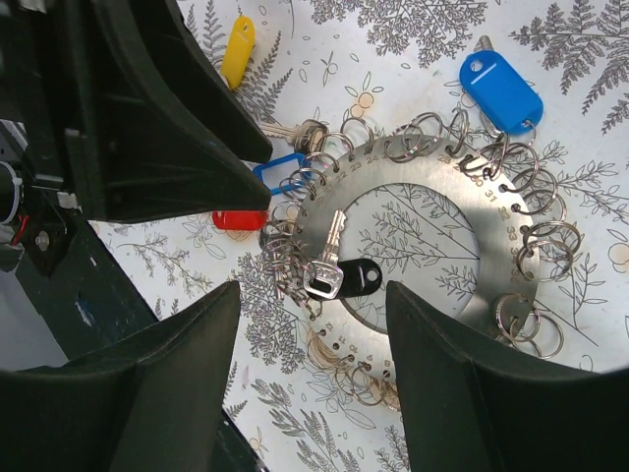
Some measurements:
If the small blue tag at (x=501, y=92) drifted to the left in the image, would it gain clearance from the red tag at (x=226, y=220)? no
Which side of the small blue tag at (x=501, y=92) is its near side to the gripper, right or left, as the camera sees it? left
